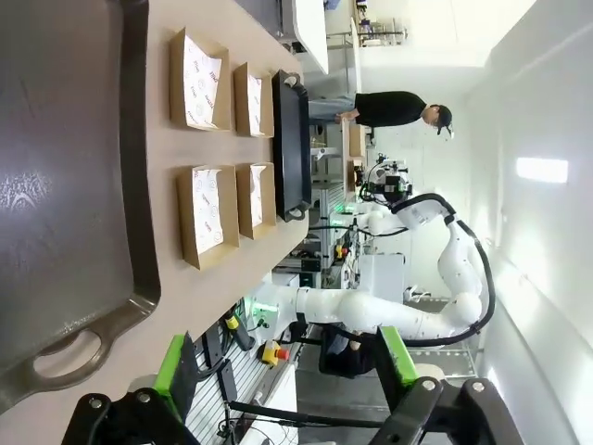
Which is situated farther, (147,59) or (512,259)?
(512,259)

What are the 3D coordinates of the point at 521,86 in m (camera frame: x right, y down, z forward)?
(2.207, -1.373, 2.559)

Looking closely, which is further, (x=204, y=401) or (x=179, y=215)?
(x=204, y=401)

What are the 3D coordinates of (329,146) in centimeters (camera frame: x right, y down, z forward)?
(28.5, -68.9, 279.8)

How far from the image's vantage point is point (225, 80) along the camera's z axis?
51.6cm

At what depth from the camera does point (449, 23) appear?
319.5 cm

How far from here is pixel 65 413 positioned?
23.6 cm

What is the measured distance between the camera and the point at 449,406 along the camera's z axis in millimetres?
81

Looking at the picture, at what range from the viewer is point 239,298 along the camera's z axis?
0.643 m

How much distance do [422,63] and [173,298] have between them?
13.222 feet

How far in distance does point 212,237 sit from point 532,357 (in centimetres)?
317.7

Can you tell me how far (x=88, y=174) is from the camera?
0.286m

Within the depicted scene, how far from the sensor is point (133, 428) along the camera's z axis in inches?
3.11

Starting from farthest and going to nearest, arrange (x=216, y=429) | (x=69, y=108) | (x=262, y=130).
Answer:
(x=216, y=429), (x=262, y=130), (x=69, y=108)

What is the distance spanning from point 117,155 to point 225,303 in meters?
0.348

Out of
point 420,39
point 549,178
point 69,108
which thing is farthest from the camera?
point 420,39

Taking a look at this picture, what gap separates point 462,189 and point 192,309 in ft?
15.025

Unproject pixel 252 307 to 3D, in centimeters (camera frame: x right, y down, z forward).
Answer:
(-13.8, 25.4, 103.5)

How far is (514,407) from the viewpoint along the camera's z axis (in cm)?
246.5

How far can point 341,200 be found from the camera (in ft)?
9.525

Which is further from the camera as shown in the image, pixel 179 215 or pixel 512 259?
pixel 512 259

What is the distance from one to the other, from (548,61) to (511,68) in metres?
0.746

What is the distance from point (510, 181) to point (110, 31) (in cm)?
370.0
